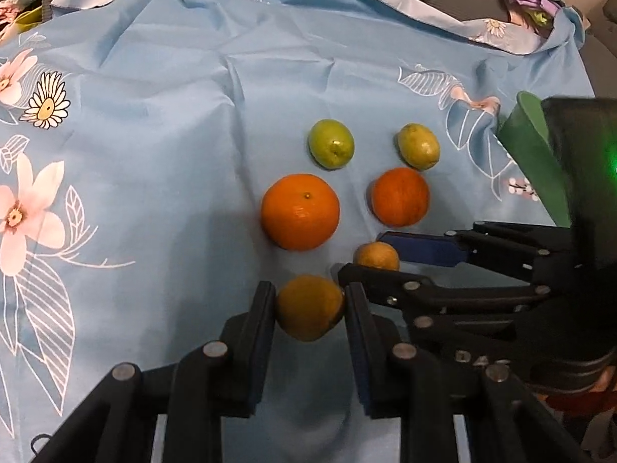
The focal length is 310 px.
**Question:** left or right: which way does the small orange fruit near column 308, row 307 go to reach the yellow-green fruit near column 418, row 146?
(a) left
(b) right
**Answer:** b

**Question:** Is the green fruit near column 331, row 143 narrow enough for the jaws at an opening of 2 cm?
(a) No
(b) Yes
**Answer:** a

**Question:** How does the small orange fruit near column 308, row 307 compare with the yellow-green fruit near column 418, row 146 in distance from the camera? Select closer or farther.
(a) closer
(b) farther
**Answer:** a

**Question:** In the wrist camera's frame, what's the left/right, up/down and forward/back translation from the blue floral cloth near column 136, row 111 to the small orange fruit near column 308, row 307?
(a) 13.1 cm left / 11.0 cm up / 8.7 cm back
(b) 13.1 cm left / 11.0 cm down / 8.7 cm back
(c) 13.1 cm right / 11.0 cm down / 8.7 cm back
(d) 13.1 cm right / 11.0 cm up / 8.7 cm back
**Answer:** c

**Question:** Image-space vertical direction of the blue floral cloth near column 136, row 111 relative to the large orange near column 300, row 211: up or down?
(a) down
(b) up
**Answer:** b

**Question:** Left or right: which way does the blue floral cloth near column 136, row 111 travel to reach the large orange near column 300, row 211 in this shot?
(a) left
(b) right
**Answer:** b

